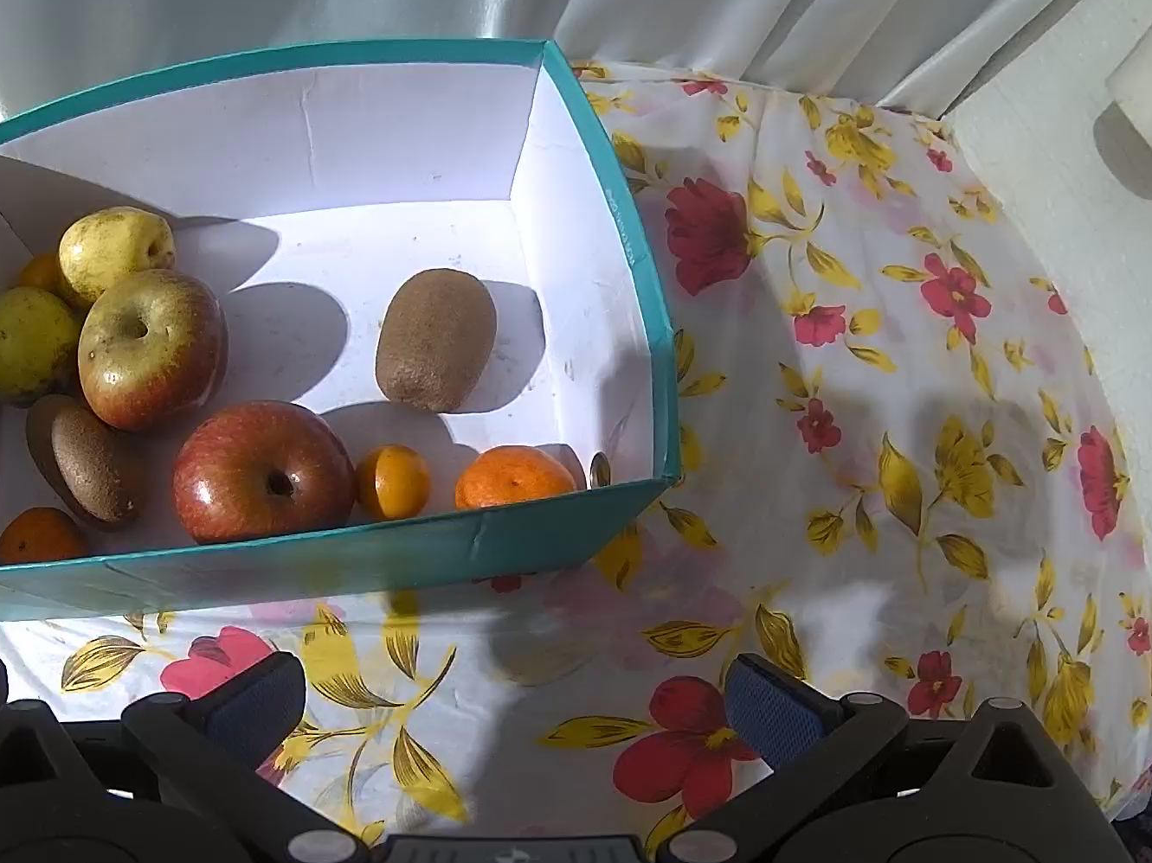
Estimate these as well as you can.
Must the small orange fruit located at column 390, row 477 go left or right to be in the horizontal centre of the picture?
right
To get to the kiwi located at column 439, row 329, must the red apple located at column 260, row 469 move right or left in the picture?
right
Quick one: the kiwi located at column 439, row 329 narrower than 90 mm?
yes
